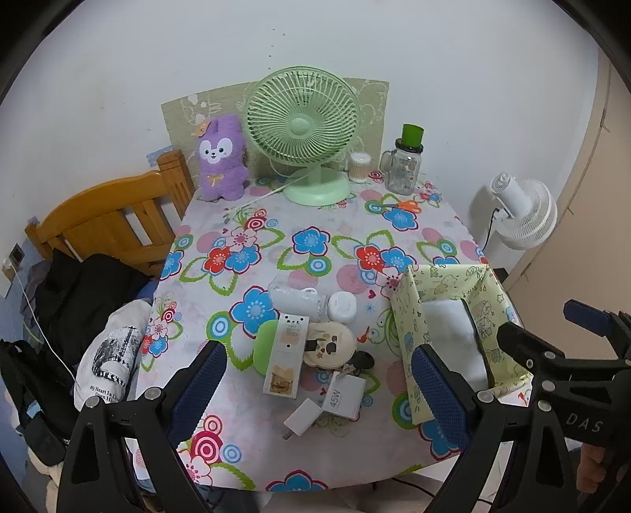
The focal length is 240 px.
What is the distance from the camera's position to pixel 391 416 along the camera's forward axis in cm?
28.1

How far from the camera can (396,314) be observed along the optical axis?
358 millimetres

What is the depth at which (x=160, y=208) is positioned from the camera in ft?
2.133

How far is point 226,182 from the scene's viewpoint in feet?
1.771

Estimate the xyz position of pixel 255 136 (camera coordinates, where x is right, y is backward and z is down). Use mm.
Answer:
(-123, -409, -274)

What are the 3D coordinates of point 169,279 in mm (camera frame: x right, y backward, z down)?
(-303, -428, 7)

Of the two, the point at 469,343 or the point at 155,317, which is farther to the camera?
the point at 155,317

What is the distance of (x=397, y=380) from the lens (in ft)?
1.029

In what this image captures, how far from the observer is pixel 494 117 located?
51.2cm

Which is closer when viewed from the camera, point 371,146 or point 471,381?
point 471,381

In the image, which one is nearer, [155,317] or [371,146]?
[155,317]

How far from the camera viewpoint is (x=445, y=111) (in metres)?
0.522

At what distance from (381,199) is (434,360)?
54.5 cm

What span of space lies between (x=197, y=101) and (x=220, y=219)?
332 mm

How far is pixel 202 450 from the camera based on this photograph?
243 millimetres

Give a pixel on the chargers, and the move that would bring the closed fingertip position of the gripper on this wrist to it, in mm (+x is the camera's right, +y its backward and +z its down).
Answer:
(327, 407), offset (12, -141, 129)

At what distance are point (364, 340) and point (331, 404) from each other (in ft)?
0.383

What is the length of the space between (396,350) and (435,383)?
0.275 metres
